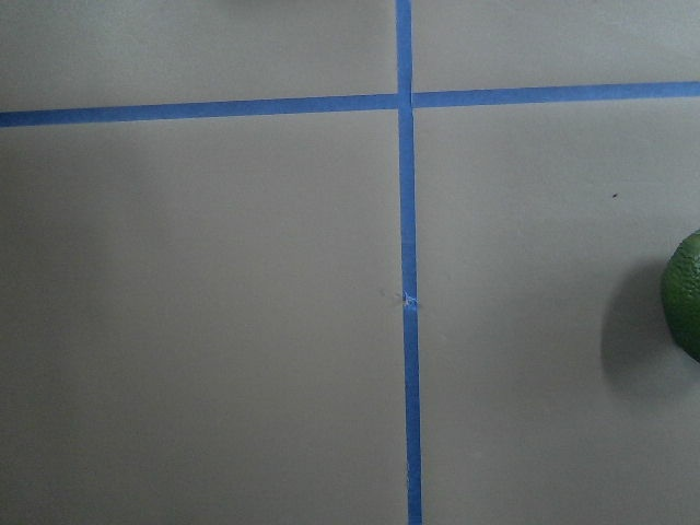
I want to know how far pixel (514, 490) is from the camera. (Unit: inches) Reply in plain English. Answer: The depth of pixel (514, 490) is 13.9 inches.
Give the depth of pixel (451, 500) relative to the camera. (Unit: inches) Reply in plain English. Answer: From where the picture was taken, pixel (451, 500) is about 14.0 inches away.
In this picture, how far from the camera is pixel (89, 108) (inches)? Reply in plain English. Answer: The range from the camera to pixel (89, 108) is 13.5 inches.
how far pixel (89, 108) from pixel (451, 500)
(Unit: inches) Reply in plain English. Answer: Pixel (89, 108) and pixel (451, 500) sit about 14.4 inches from each other.
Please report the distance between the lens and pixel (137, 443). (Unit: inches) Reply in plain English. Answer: Along the camera's viewing axis, pixel (137, 443) is 14.2 inches out.
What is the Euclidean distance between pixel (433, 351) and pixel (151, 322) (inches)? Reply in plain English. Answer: In the real scene, pixel (433, 351) and pixel (151, 322) are separated by 7.7 inches, point to point.
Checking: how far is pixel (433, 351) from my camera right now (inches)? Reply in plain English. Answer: Measured from the camera, pixel (433, 351) is 13.7 inches away.
